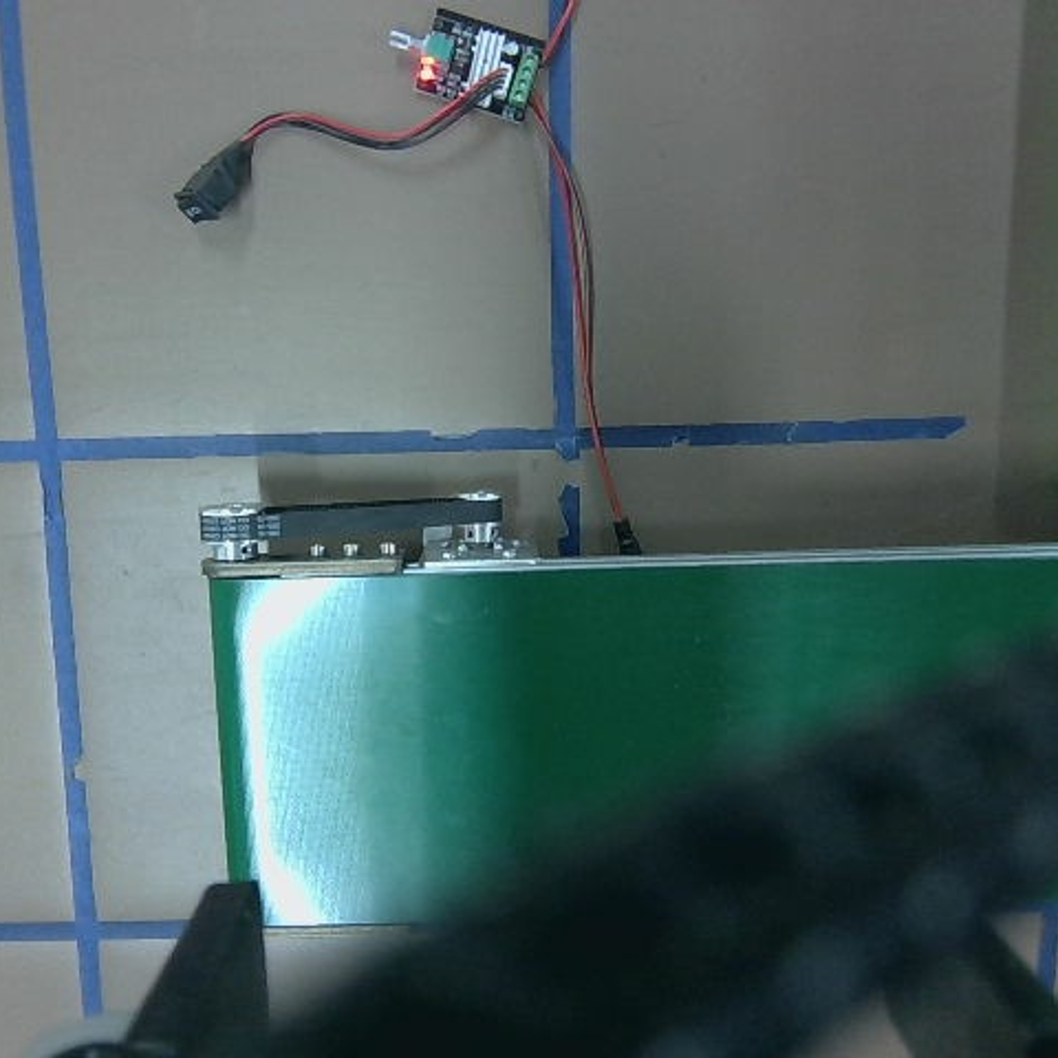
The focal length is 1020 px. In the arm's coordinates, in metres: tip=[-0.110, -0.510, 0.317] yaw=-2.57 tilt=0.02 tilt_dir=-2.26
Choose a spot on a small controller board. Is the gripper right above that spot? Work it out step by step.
Small controller board: pixel (483, 58)
Going straight down, the gripper lands at: (509, 608)
Gap right in the image: about -0.004 m
Gap up in the image: about 0.232 m
Image right, in the arm's axes = (cos(yaw), sin(yaw)) = (cos(-2.57), sin(-2.57)) = (-0.841, -0.541)
Image up, in the arm's axes = (-sin(yaw), cos(yaw)) = (0.541, -0.841)
Move = gap right * image right + gap up * image up = -0.004 * (-0.841, -0.541) + 0.232 * (0.541, -0.841) = (0.129, -0.193) m
New position = tip + move = (-0.110, -0.510) + (0.129, -0.193) = (0.019, -0.703) m
Distance to move = sqrt(0.129^2 + (-0.193)^2) = 0.232 m
Lined up (within 0.02 m)? 0.232 >= 0.02, so no
